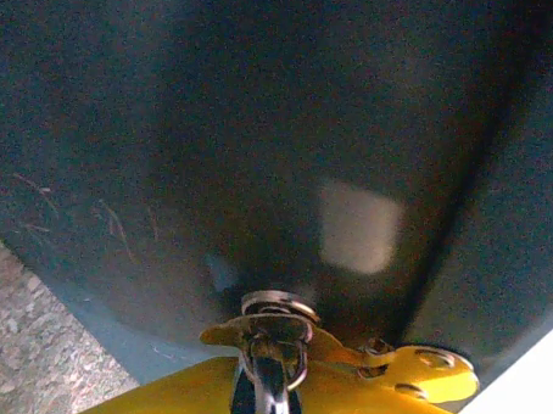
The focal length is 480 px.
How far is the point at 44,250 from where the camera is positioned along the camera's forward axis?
7.1 cm

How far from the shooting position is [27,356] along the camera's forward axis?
8.1 cm

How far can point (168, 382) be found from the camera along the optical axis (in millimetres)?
77

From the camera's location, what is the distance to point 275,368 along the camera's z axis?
70 mm

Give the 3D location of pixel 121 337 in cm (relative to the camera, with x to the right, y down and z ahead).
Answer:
(-3.2, 2.7, 9.8)

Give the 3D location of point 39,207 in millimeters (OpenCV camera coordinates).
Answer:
(-31, 0, 62)

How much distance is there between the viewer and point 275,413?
0.066 m

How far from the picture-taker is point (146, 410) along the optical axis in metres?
0.069

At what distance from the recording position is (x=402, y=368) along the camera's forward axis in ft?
0.245

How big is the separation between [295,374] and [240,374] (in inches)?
0.48

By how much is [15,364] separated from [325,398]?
0.051 m

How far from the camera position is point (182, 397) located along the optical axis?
0.072 meters

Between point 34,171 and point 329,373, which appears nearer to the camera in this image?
point 34,171

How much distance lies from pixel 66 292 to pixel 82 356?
0.076 ft

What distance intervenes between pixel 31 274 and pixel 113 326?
21 millimetres
